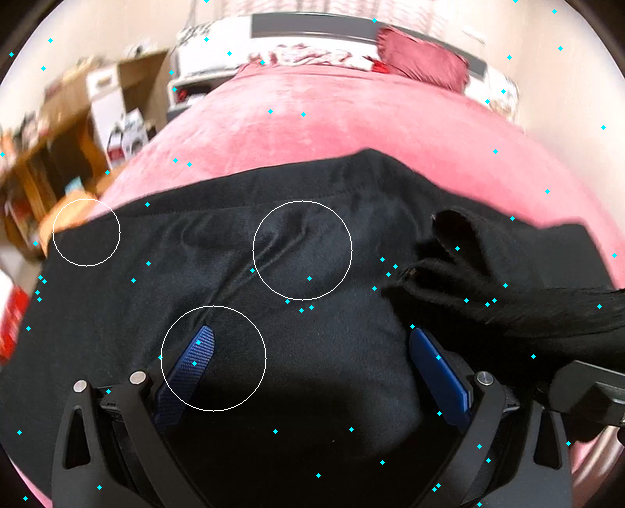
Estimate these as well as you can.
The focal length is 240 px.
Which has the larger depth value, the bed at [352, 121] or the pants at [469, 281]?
the bed

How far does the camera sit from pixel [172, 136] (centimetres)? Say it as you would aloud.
thirty centimetres

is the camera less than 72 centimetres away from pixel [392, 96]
yes

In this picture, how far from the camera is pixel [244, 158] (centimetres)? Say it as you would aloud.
twenty-three centimetres

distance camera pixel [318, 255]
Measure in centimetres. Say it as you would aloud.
thirteen centimetres

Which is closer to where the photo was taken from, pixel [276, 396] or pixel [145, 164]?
pixel [276, 396]

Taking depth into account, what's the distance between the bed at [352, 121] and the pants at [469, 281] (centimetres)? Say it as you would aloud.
thirty-one centimetres

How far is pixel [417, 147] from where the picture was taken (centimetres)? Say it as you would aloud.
twenty-seven centimetres

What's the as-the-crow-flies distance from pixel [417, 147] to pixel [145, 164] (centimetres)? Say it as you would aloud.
thirty-seven centimetres

